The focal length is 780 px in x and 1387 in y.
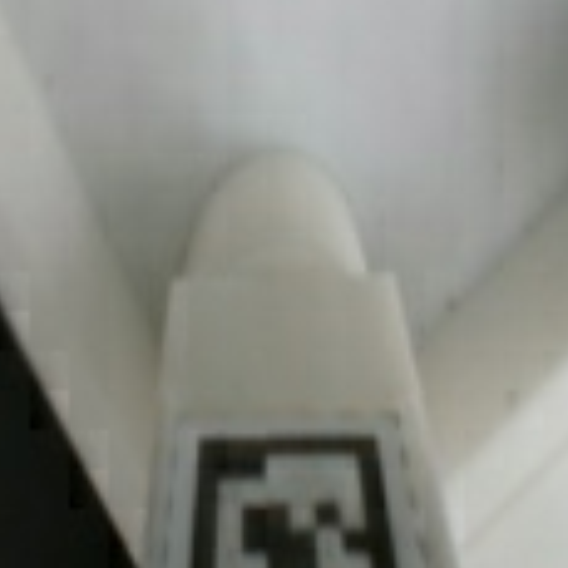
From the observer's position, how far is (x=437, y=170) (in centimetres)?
13.6

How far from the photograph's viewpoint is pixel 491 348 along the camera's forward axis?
0.130 meters

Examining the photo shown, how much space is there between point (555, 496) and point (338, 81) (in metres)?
0.050

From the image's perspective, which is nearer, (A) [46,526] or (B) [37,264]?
(B) [37,264]

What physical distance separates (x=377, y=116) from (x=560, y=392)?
0.126 feet

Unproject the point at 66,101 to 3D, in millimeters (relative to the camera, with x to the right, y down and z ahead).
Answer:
(-36, -17, 128)

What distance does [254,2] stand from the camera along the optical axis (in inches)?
5.01

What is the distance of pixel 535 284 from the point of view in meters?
0.131

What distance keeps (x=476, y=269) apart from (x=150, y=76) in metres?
0.060

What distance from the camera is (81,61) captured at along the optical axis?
12.7 centimetres

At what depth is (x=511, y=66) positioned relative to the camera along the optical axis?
0.133 meters

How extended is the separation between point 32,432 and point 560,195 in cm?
9.8

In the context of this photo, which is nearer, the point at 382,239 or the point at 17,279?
the point at 17,279

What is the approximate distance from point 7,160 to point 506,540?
8.4 cm

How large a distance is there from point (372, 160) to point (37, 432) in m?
0.068

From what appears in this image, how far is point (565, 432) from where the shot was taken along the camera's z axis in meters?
0.120

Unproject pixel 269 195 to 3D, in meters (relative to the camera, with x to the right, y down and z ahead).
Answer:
(-0.002, -0.008, 0.125)

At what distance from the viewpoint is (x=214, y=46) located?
0.421 ft

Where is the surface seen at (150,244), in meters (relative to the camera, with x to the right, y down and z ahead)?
(-0.023, -0.004, 0.135)

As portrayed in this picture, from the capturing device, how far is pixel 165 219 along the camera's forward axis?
0.134 metres

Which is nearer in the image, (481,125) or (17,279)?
(17,279)
